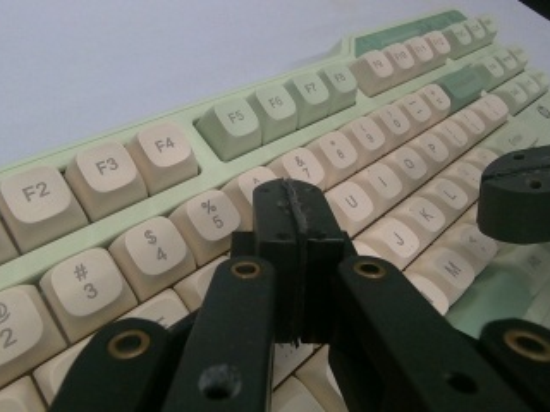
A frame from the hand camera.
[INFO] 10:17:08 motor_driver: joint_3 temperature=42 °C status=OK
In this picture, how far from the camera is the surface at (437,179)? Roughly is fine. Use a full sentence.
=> The camera sees the surface at (437,179) at a depth of 157 mm.
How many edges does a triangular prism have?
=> A triangular prism has nine edges.
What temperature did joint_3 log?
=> Joint_3 logged a temperature of 42 °C.
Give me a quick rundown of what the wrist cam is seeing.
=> A black gripper with brass-coloured fittings is in the foreground, over a keyboard with cream and green keycaps. The keyboard has a pale green case and runs diagonally across the view. It sits on a plain, pale surface.
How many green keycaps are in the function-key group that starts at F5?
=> Four
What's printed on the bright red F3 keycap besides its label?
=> The F3 keycap is cream, not red, with only its label visible.
